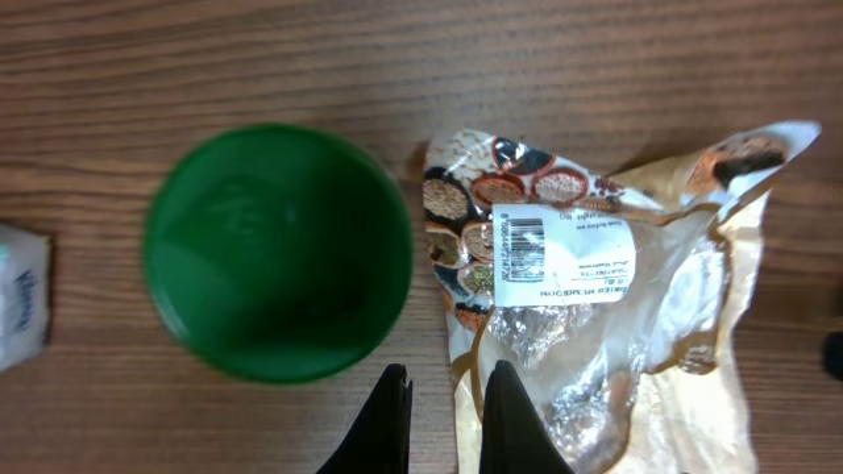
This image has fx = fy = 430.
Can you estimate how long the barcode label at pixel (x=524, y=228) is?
0.022 m.

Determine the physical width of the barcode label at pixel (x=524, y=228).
0.012 m.

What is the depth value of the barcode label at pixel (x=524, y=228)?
0.147 m.

